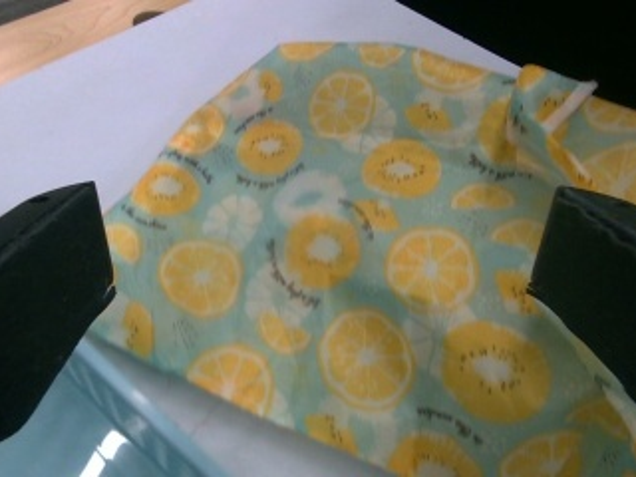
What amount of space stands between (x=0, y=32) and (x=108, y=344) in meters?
0.351

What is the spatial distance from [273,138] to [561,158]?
7.11 inches

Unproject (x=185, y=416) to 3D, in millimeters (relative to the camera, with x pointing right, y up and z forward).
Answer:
(-72, -97, 231)

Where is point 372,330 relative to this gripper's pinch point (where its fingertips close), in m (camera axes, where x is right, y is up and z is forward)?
(0.032, -0.056, 0.135)

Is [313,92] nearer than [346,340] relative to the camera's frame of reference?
No

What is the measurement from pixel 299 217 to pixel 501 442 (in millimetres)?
163

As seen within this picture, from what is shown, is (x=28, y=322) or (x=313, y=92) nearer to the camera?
(x=28, y=322)

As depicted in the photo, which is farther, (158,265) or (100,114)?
(100,114)

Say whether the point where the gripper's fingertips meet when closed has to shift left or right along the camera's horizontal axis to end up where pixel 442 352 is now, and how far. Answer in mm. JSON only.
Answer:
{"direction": "right", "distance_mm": 66}

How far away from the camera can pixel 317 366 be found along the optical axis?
0.774 ft

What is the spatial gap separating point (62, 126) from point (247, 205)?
162 mm

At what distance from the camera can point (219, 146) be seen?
1.023ft

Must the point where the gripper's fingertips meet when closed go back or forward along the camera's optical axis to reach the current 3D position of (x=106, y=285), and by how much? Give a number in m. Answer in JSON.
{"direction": "back", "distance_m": 0.028}

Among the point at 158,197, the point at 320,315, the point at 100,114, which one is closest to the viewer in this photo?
the point at 320,315

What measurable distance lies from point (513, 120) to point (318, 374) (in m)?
0.185

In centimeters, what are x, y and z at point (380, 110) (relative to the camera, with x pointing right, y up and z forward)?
(4.2, 8.7, 29.6)

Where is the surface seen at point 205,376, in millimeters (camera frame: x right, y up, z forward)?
(-61, -75, 230)

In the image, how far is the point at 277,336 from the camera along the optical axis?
244 millimetres

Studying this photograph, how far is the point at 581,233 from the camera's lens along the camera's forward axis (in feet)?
0.256

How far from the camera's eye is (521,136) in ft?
0.847

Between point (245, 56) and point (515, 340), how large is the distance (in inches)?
13.63

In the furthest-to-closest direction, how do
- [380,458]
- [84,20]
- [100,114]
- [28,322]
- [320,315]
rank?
[84,20], [100,114], [320,315], [380,458], [28,322]

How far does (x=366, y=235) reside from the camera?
0.262 metres

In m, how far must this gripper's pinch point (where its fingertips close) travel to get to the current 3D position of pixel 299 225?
0.166

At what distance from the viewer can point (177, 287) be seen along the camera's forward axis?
0.832 ft

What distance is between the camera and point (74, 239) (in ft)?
0.232

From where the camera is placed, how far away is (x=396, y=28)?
1.698 ft
